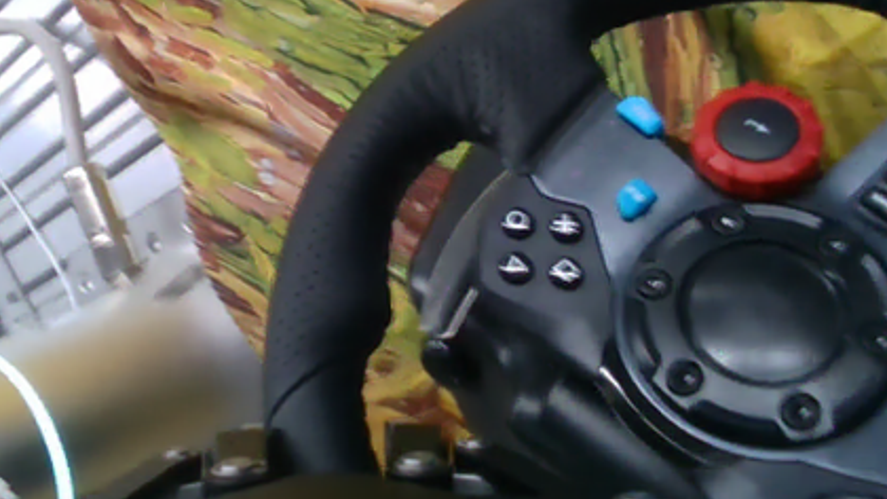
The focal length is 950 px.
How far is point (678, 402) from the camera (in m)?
0.234
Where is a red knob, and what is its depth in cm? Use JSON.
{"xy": [759, 132], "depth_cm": 23.5}
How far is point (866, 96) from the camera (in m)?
0.361
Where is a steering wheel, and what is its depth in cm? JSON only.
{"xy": [731, 311], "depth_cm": 23.3}
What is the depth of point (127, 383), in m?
0.530
